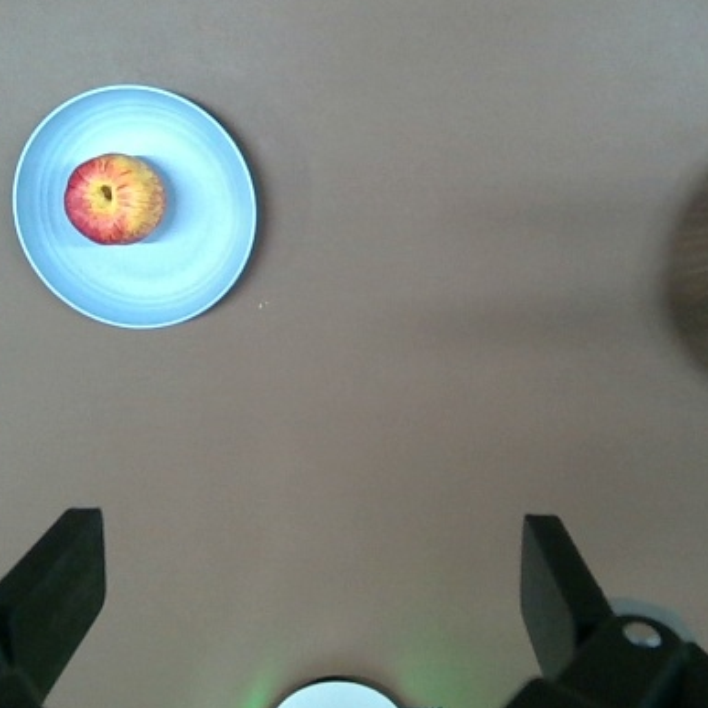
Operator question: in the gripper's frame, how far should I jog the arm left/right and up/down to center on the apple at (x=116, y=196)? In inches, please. 6.9 left; 3.9 up
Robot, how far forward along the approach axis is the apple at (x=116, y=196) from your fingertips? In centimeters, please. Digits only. 38.1
